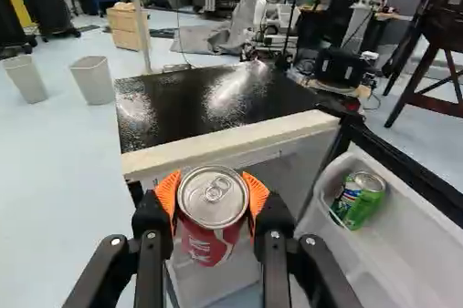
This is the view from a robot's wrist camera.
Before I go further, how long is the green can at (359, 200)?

12.2 cm

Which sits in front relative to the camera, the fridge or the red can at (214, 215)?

the red can

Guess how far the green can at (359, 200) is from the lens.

38.9 cm

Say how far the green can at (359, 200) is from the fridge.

25.4 cm

